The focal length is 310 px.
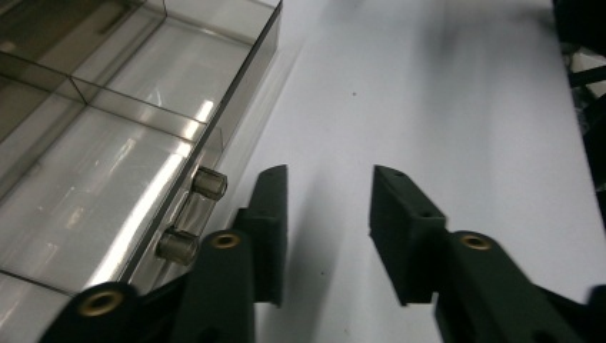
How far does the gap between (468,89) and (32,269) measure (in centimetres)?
23.2

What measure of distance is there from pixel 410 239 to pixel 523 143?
0.492 ft

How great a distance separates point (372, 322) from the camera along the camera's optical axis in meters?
0.119

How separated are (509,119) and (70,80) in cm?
24.0

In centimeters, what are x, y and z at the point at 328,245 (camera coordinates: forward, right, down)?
(13.1, 1.0, 3.1)

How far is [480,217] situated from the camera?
149 mm

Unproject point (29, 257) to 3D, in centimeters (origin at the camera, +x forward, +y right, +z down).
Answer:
(11.1, -9.9, 3.1)

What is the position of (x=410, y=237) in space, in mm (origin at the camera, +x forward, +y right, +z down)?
(73, 25, 16)

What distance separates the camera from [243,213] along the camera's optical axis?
76 millimetres

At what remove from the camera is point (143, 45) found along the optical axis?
0.168 metres

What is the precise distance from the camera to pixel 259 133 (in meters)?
0.152

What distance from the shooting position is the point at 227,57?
173mm

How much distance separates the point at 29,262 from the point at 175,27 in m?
0.136

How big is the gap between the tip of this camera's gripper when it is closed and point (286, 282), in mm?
40

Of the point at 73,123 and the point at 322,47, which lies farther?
the point at 322,47

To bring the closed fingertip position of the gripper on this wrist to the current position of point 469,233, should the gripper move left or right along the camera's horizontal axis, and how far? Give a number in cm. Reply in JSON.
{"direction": "right", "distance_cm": 2.8}

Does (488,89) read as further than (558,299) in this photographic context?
Yes

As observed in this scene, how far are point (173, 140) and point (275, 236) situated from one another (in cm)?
9.2

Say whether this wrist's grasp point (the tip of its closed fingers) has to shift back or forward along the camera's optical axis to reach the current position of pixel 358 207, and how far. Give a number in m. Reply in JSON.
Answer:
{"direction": "forward", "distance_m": 0.027}

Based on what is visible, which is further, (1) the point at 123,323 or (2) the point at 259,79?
(2) the point at 259,79

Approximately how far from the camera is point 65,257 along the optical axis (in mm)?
112

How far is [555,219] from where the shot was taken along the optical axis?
0.509 feet

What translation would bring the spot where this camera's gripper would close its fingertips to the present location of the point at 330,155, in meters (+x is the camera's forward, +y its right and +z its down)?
(0.039, 0.004, -0.016)

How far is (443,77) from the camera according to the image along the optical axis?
0.194 metres

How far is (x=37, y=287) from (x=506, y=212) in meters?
0.199

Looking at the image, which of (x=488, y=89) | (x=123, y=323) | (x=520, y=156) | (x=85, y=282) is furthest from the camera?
(x=488, y=89)

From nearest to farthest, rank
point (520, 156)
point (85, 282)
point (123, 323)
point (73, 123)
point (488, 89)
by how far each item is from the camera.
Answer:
point (123, 323) → point (85, 282) → point (73, 123) → point (520, 156) → point (488, 89)
